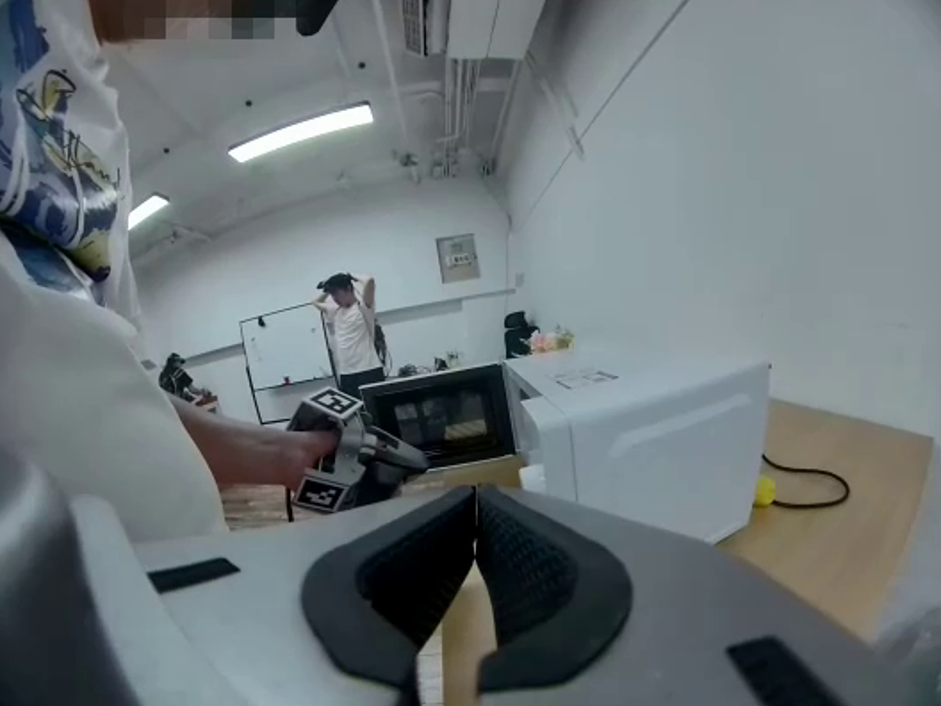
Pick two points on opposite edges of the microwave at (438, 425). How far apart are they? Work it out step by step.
True span ≈ 22.7 cm
Opposite edges: (430, 374), (446, 466)
Span in the image = √((446 - 430)² + (466 - 374)²) = 93 px
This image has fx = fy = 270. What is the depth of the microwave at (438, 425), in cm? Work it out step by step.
Distance = focal length × true span / span in the image = 270 × 22.7 / 93 = 65.9 cm
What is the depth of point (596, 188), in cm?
132.5
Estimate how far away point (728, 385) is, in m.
0.22
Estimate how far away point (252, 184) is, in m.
2.19
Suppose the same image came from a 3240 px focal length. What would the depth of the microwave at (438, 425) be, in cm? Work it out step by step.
Distance = focal length × true span / span in the image = 3240 × 22.7 / 93 = 790.8 cm
